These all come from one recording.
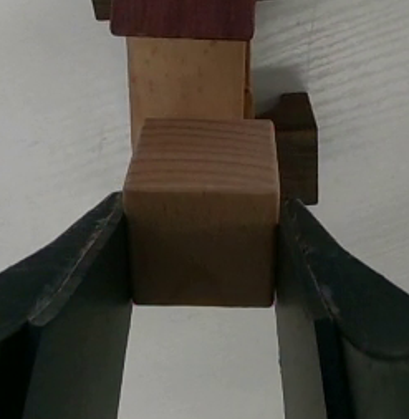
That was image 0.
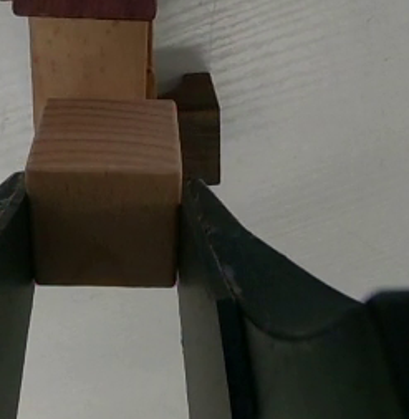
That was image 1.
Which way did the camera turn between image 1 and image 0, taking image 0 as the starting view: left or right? right
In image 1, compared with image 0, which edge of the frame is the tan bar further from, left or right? right
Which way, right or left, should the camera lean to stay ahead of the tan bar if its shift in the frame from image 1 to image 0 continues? right
